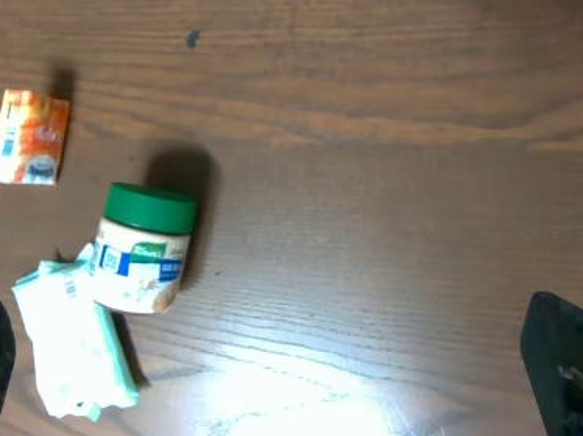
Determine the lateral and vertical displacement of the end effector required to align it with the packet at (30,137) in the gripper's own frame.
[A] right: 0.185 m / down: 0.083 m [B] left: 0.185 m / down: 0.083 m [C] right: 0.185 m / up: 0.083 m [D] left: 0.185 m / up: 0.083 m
B
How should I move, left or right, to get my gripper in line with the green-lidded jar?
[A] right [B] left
B
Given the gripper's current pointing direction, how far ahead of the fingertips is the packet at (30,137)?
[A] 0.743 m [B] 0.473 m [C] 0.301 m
C
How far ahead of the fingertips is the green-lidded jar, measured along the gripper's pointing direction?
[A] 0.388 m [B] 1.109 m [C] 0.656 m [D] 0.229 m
D
